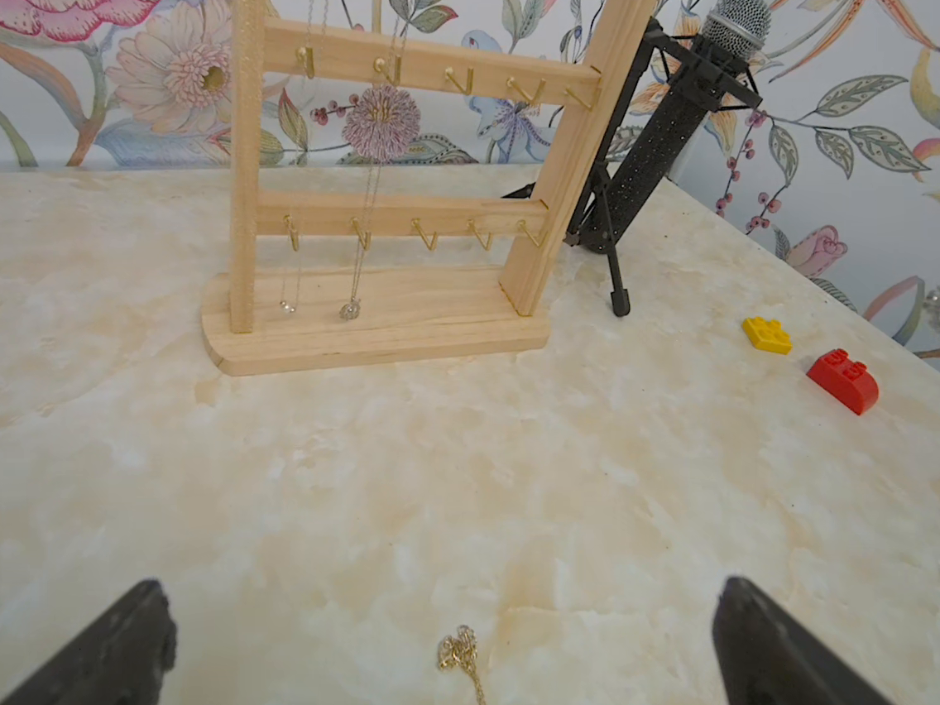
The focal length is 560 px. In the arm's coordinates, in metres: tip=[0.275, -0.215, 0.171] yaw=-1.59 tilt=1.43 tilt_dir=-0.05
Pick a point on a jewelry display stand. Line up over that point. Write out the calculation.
Jewelry display stand: at (456, 308)
Where the gripper would land: below the image
Gap right in the image: about 0.041 m
Gap up in the image: about 0.288 m
Image right, in the arm's axes = (cos(yaw), sin(yaw)) = (cos(-1.59), sin(-1.59)) = (-0.019, -1.000)
Image up, in the arm's axes = (-sin(yaw), cos(yaw)) = (1.000, -0.019)
Move = gap right * image right + gap up * image up = 0.041 * (-0.019, -1.000) + 0.288 * (1.000, -0.019) = (0.287, -0.046) m
Target = tip + move = (0.275, -0.215) + (0.287, -0.046) = (0.562, -0.261) m
Length of the move = sqrt(0.287^2 + (-0.046)^2) = 0.291 m
Lined up already (within 0.02 m)? 0.291 >= 0.02, so no
